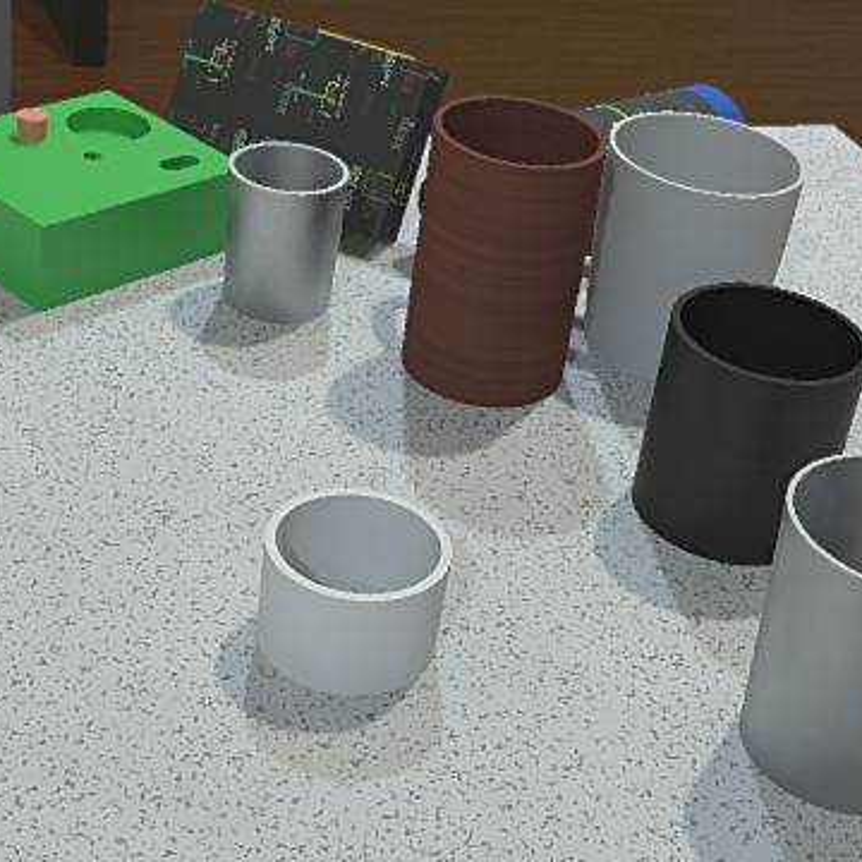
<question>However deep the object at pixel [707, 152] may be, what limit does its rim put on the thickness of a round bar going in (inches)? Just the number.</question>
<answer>3.1</answer>
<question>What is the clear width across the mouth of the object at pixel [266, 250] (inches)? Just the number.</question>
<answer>1.8</answer>
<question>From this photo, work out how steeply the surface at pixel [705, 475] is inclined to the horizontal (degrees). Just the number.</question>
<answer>90</answer>
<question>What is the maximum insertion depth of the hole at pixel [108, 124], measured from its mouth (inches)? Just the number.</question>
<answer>0.4</answer>
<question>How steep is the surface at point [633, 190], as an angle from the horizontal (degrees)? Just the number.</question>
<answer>89</answer>
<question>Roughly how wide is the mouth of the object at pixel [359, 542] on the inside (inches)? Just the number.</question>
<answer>2.1</answer>
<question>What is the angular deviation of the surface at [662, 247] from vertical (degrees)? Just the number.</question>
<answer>2</answer>
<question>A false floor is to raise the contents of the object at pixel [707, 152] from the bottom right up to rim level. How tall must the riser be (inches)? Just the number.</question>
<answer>3.3</answer>
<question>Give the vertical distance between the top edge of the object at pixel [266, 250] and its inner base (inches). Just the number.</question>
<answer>2.2</answer>
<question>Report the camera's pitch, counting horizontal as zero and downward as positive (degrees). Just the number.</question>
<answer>32</answer>
